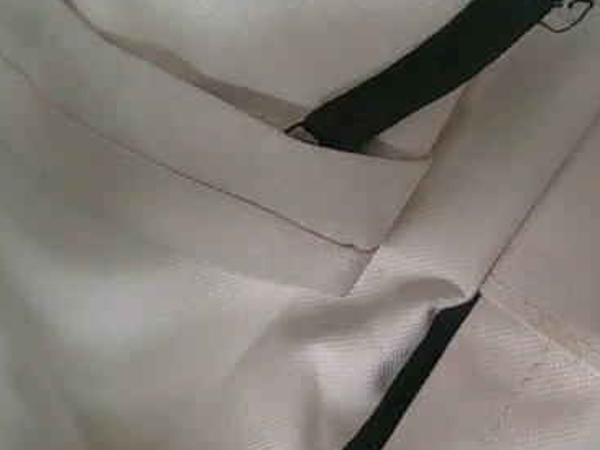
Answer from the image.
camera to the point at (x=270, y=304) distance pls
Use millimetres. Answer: 162mm.
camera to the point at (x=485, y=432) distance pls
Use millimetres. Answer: 136mm.
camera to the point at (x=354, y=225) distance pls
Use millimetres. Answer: 152mm.
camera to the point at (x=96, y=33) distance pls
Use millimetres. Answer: 175mm.
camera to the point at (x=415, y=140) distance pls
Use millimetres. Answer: 146mm.
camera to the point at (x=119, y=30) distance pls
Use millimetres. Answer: 173mm.
